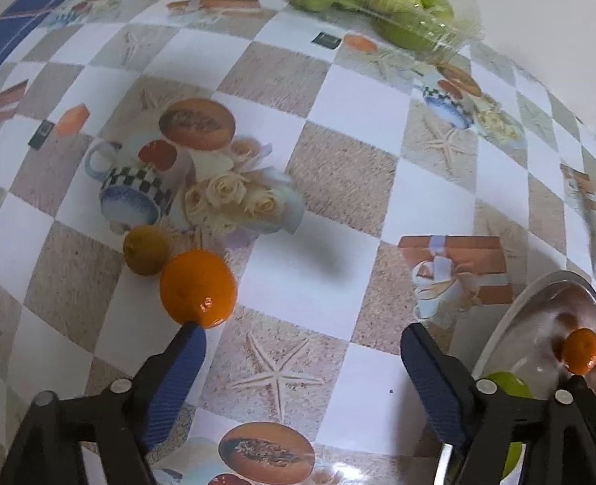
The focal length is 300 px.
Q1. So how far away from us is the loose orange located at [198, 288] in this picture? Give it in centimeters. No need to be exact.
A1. Around 12 cm

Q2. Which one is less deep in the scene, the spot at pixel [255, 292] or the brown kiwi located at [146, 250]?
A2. The brown kiwi located at [146, 250]

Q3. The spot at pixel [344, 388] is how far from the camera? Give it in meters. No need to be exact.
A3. Around 0.15 m

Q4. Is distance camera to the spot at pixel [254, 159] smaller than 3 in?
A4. No

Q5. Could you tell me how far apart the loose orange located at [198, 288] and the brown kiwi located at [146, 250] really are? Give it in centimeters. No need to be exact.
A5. Around 4 cm

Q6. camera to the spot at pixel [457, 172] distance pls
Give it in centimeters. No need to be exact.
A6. Around 19 cm

